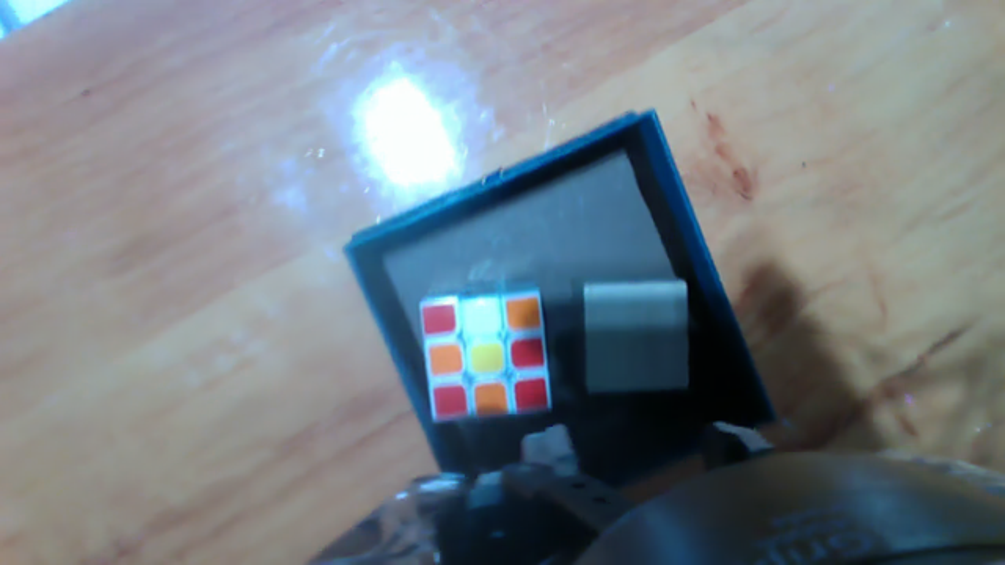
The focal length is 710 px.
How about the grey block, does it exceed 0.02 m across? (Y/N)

Y

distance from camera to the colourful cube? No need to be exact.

approximately 0.32 m

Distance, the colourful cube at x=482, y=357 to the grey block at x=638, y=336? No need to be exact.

approximately 0.07 m

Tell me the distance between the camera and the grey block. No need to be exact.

approximately 0.33 m

